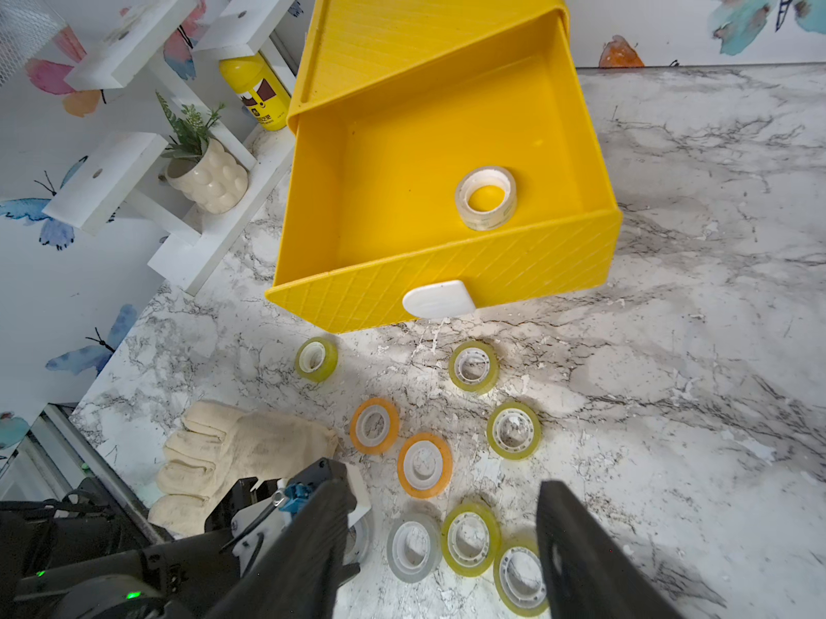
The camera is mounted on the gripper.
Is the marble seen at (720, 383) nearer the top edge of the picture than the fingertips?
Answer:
yes
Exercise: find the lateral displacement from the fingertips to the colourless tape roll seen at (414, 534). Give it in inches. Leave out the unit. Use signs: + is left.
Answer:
0.7
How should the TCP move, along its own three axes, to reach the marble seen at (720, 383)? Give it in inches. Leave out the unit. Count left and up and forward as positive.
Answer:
(-9.2, -3.6, 6.6)
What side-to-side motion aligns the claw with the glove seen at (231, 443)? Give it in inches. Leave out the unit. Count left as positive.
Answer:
9.3
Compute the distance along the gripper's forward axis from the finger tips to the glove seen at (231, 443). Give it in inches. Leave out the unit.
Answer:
9.1
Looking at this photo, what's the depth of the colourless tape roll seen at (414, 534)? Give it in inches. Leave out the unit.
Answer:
12.3
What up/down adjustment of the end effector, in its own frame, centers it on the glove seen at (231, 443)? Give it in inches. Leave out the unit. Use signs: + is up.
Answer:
-8.9
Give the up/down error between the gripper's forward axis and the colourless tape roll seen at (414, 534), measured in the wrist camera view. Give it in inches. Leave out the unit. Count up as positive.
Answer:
-8.7
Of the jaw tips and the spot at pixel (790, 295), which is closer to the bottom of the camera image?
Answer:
the jaw tips
